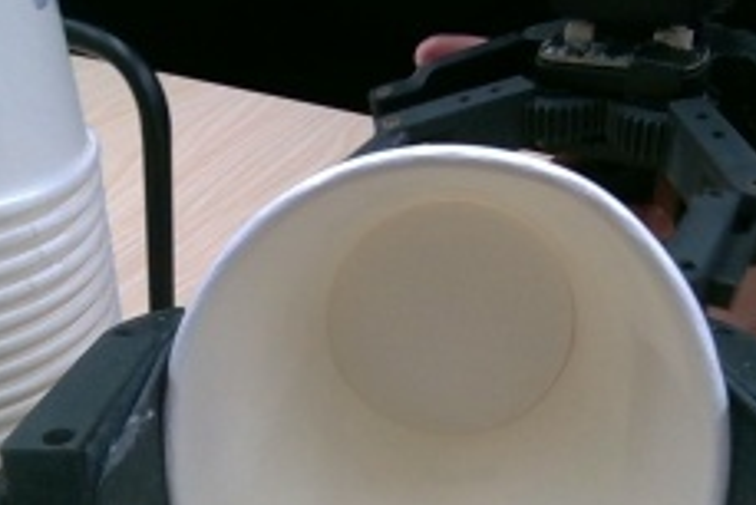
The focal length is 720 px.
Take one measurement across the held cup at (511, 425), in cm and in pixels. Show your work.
True span ≈ 6.2 cm
Opposite edges: (170, 425), (727, 425)
Span in the image = 727 − 170 = 557 px
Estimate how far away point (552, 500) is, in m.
0.099
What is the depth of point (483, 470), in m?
0.113
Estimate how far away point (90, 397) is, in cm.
7.5
